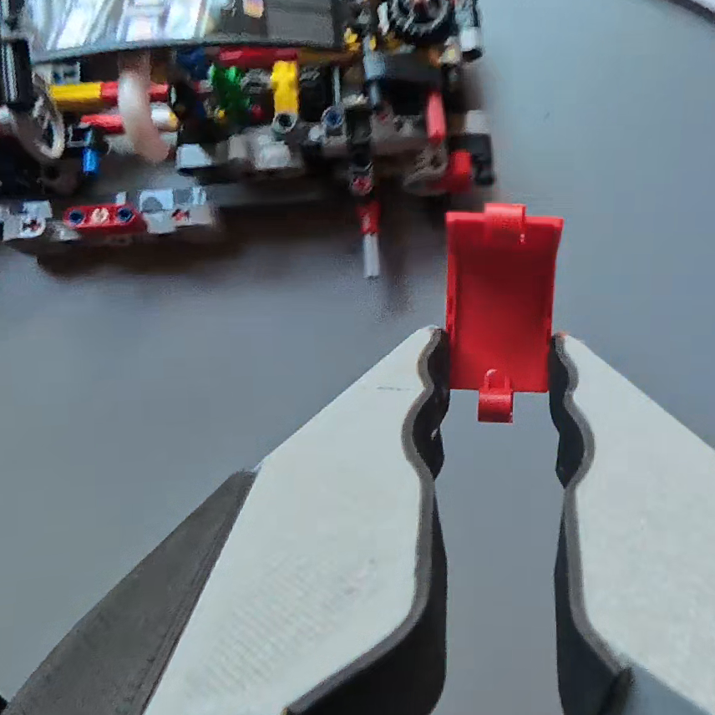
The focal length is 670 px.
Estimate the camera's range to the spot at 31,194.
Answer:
~268 millimeters
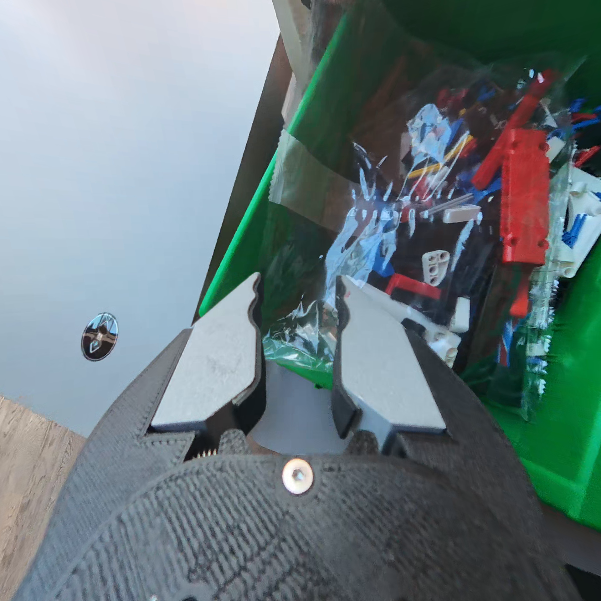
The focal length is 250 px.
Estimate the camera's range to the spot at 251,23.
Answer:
~218 millimeters
